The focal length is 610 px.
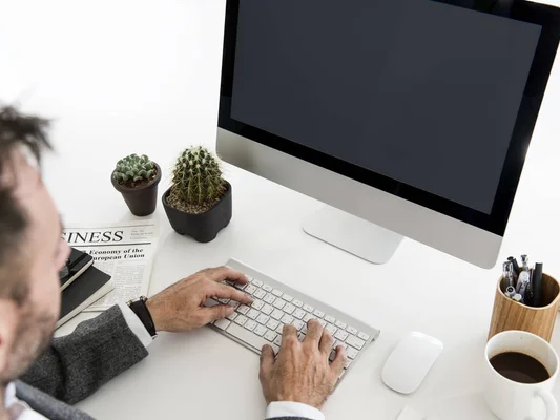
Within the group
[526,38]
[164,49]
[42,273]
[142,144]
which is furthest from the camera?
[164,49]

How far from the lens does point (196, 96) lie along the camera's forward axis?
1.68m

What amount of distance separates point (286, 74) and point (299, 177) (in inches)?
7.9

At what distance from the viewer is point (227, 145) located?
48.4 inches

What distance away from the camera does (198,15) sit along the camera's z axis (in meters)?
1.91

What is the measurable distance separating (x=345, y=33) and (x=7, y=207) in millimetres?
631

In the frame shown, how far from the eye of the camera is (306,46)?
41.0 inches

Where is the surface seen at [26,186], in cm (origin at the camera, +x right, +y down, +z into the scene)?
(-25, -2, 60)

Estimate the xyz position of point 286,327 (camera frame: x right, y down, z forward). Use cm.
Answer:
(1, 19, 102)

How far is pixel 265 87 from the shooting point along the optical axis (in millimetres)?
1118

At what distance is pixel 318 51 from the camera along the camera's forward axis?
103 centimetres

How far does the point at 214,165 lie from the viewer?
1.17m

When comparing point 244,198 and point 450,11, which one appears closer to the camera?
point 450,11

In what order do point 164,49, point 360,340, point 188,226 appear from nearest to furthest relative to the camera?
point 360,340, point 188,226, point 164,49

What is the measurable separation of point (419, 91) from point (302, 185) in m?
0.31

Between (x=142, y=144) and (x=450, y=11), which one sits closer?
(x=450, y=11)

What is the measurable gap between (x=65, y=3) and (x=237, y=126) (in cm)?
118

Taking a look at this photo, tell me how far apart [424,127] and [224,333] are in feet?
1.56

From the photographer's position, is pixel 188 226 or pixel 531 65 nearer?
pixel 531 65

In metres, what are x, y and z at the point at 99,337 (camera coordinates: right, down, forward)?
(-0.29, 0.20, 0.98)

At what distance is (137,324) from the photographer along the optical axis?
1.01 metres

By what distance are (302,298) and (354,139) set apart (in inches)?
11.6

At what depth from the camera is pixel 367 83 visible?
1004 mm
